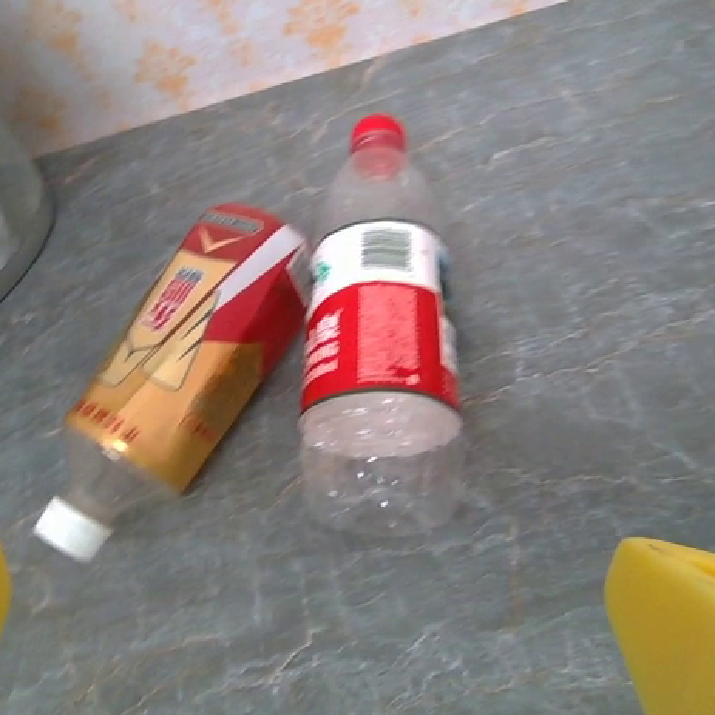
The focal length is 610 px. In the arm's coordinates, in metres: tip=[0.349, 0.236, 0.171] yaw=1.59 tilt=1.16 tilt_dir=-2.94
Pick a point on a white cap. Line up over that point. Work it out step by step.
White cap: pixel (64, 528)
Going straight down, the gripper lands at: (481, 702)
Gap right in the picture ~ -0.156 m
Gap up in the picture ~ 0.067 m
Picture right, in the arm's axes = (cos(yaw), sin(yaw)) = (cos(1.59), sin(1.59)) = (-0.019, 1.000)
Picture up, in the arm's axes = (-sin(yaw), cos(yaw)) = (-1.000, -0.019)
Move = gap right * picture right + gap up * picture up = -0.156 * (-0.019, 1.000) + 0.067 * (-1.000, -0.019) = (-0.064, -0.157) m
Goal = tip + move = (0.349, 0.236) + (-0.064, -0.157) = (0.285, 0.079) m
Distance to move = sqrt((-0.064)**2 + (-0.157)**2) = 0.170 m
Lined up before the move (within 0.02 m)? 0.170 >= 0.02, so no
